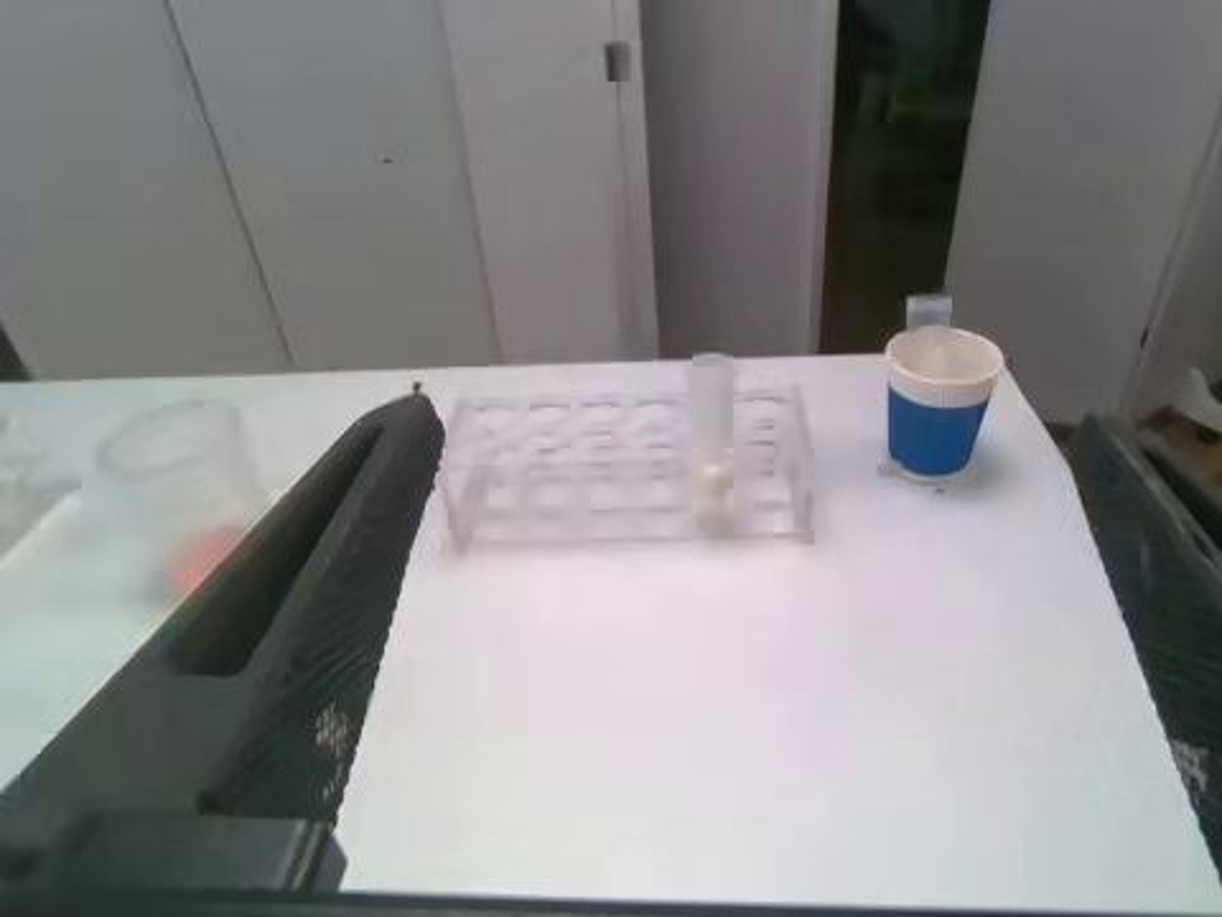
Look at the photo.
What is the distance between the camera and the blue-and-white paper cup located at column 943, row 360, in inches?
It's 22.2 inches away.
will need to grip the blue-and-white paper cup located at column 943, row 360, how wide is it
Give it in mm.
Something like 62 millimetres.
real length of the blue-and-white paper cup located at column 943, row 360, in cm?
Around 10.2 centimetres long.
